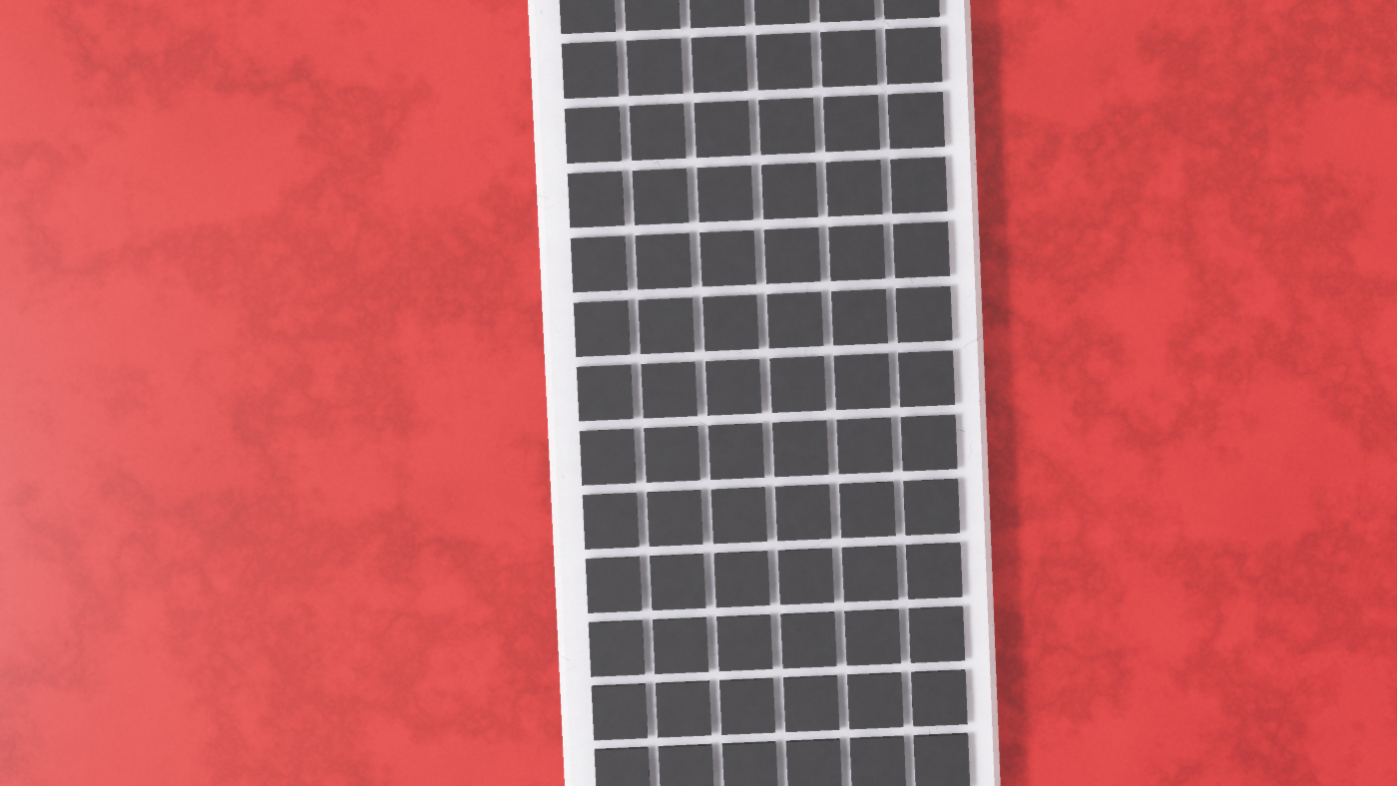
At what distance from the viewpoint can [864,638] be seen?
775 millimetres

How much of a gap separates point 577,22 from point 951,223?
0.410 feet

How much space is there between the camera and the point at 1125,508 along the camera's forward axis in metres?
0.790

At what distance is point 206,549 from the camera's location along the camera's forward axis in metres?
0.791

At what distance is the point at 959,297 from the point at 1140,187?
6.6cm

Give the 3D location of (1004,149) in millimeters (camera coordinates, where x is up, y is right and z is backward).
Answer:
(73, 92, -784)

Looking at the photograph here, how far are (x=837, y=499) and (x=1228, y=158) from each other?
0.156 meters

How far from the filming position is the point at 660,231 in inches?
30.39

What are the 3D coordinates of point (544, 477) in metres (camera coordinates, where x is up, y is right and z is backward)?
(-0.025, -0.047, -0.790)

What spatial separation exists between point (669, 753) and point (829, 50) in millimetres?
213

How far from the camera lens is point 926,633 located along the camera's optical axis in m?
0.775

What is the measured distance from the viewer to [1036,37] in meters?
0.783

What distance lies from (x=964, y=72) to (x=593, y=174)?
113 millimetres

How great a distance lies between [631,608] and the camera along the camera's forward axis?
77.4 cm

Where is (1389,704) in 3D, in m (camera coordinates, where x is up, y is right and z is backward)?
(-0.094, 0.209, -0.792)

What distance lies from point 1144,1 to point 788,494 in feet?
0.596

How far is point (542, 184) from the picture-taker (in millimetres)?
772

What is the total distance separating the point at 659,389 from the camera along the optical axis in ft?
2.530
